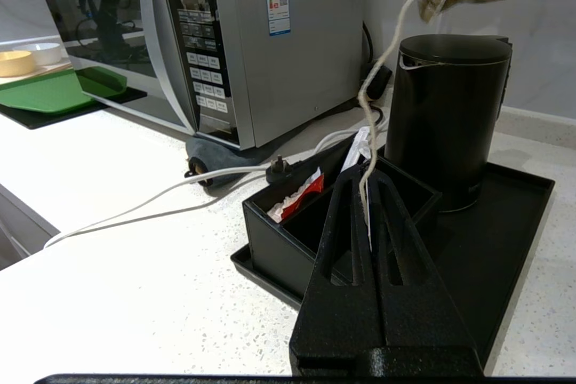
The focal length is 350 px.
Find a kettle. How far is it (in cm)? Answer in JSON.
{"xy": [445, 118], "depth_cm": 36.3}
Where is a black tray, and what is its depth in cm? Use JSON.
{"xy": [525, 213], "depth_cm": 41.9}
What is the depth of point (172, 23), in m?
0.45
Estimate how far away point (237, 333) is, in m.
0.29
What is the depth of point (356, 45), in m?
0.66
